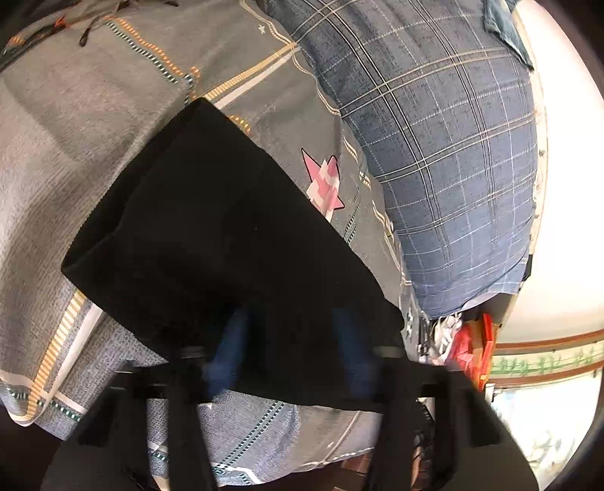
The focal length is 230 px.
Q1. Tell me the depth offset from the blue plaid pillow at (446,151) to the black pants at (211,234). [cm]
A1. I'd say -23.5 cm.

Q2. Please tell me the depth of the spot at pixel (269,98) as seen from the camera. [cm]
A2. Depth: 16.2 cm.

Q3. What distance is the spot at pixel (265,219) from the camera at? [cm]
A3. 12.3 cm, roughly.

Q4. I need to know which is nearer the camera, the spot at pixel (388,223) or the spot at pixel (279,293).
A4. The spot at pixel (279,293) is closer.

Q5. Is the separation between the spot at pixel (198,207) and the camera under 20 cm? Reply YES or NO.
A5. YES

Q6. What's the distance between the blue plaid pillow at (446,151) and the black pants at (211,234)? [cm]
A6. I'd say 42.7 cm.

